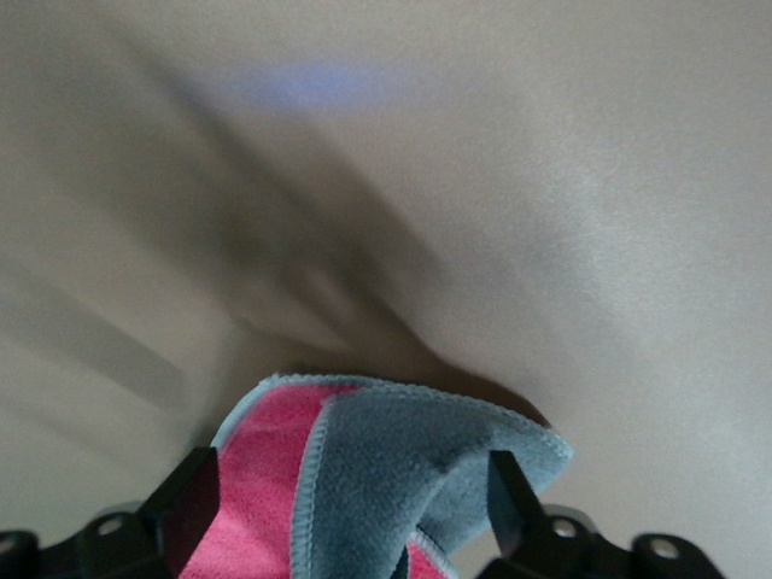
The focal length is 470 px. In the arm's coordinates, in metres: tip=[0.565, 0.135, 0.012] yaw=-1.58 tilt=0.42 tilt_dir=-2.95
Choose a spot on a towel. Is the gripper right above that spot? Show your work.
Towel: at (362, 472)
Where the gripper would land: (358, 461)
Gap right in the image ~ 0.001 m
Gap up in the image ~ 0.018 m, after correcting for the viewing angle (in raw pixels, the point is below the landing spot)
Image right, in the arm's axes = (cos(yaw), sin(yaw)) = (cos(-1.58), sin(-1.58)) = (-0.009, -1.000)
Image up, in the arm's axes = (-sin(yaw), cos(yaw)) = (1.000, -0.009)
Move = gap right * image right + gap up * image up = 0.001 * (-0.009, -1.000) + 0.018 * (1.000, -0.009) = (0.018, -0.001) m
New position = tip + move = (0.565, 0.135) + (0.018, -0.001) = (0.583, 0.134) m
Length of the move = sqrt(0.018**2 + (-0.001)**2) = 0.018 m
Lined up (within 0.02 m)? 0.018 < 0.02, so yes
